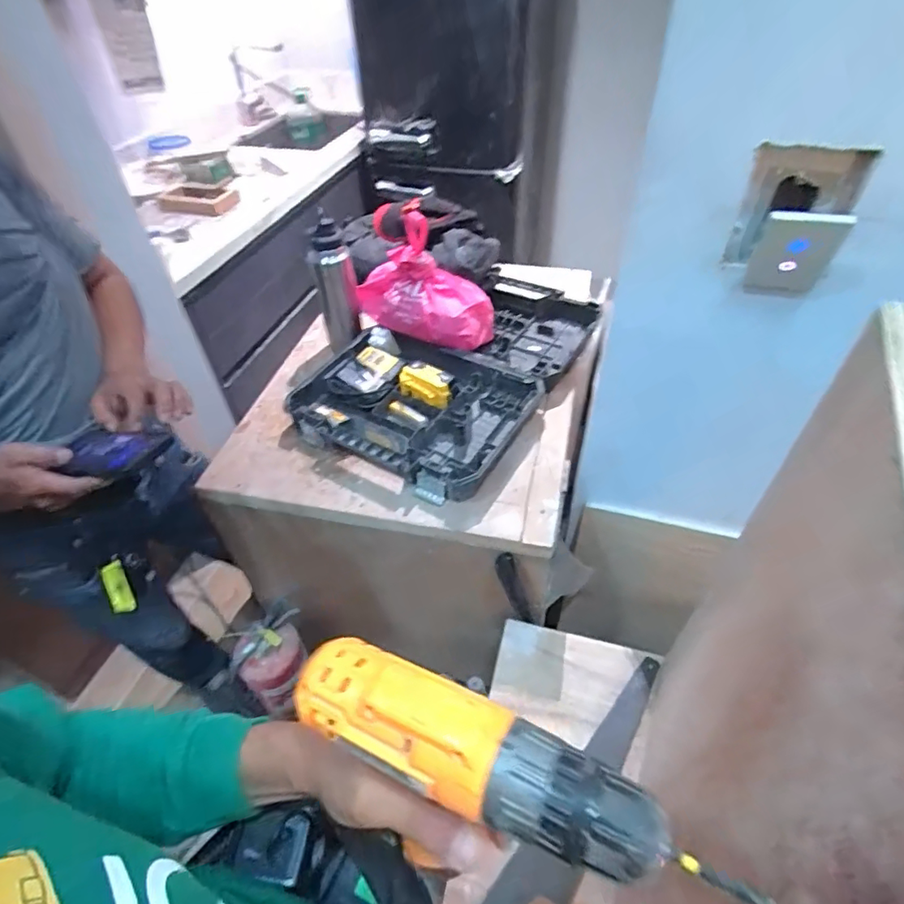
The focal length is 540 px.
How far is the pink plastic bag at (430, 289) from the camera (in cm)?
113.7
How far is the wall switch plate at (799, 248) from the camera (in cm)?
66.0
